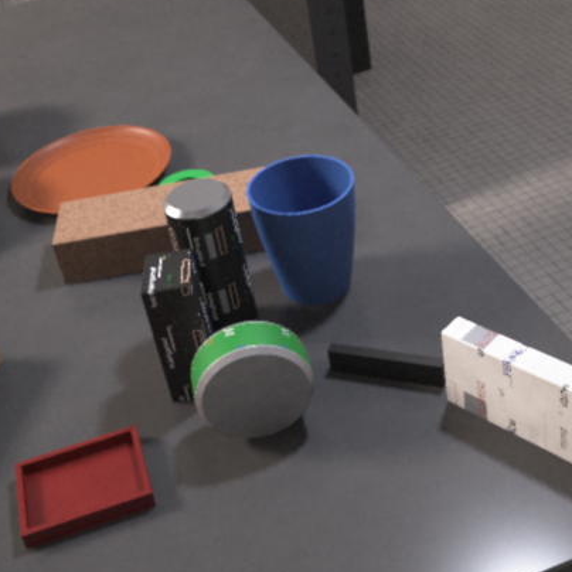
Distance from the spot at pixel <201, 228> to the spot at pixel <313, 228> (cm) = 9.2 cm
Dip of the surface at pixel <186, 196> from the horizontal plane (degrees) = 0 degrees
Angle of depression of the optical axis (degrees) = 38 degrees
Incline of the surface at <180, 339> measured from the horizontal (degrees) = 90 degrees
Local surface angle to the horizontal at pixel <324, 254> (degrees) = 82 degrees
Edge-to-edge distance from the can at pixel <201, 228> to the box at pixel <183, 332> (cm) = 0.8 cm
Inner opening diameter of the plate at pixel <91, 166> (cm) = 17.0 cm
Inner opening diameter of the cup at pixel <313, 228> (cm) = 8.3 cm
